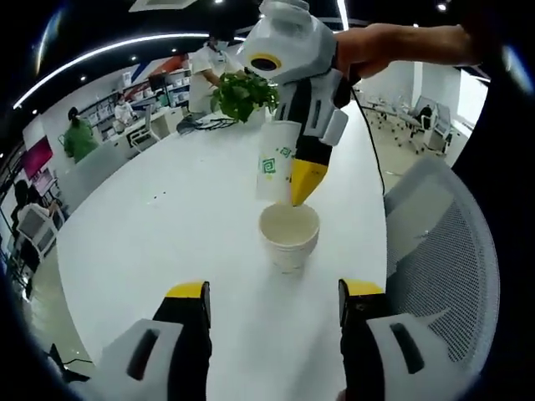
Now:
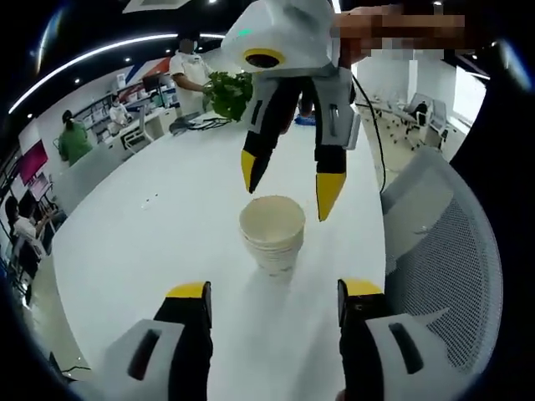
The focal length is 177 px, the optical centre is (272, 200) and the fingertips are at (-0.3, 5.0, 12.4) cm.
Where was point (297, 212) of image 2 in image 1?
[311, 217]
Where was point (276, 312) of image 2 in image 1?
[279, 310]
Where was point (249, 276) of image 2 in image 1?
[254, 276]
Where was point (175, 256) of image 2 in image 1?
[182, 254]
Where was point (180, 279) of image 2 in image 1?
[185, 277]
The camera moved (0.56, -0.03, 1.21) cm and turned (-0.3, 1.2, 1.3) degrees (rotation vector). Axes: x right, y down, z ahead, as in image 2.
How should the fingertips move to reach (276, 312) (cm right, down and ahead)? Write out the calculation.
Same point in image 1: (279, 310)
Lens distortion: too large to triangulate
Depth: about 21.6 cm
Right of the camera: about 0.6 cm
Down from the camera: about 15.8 cm
From the fingertips = (right, down, depth) - fingertips = (0.6, 15.8, 21.6) - (-0.3, 5.0, 12.4) = (0.9, 10.8, 9.2) cm
Would closing now pinch that exact spot? no
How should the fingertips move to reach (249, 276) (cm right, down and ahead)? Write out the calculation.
Same point in image 1: (254, 276)
Lens distortion: small
Corrected for the turn = (254, 276) rotated by (0.3, -1.2, -1.3) degrees = (252, 276)
Disparity in x = 252 - 249 = 3 px, too small to triangulate
Depth: about 26.2 cm
Right of the camera: about -3.6 cm
Down from the camera: about 12.1 cm
From the fingertips = (right, down, depth) - fingertips = (-3.6, 12.1, 26.2) - (-0.3, 5.0, 12.4) = (-3.3, 7.1, 13.8) cm
Would closing now pinch that exact spot? no
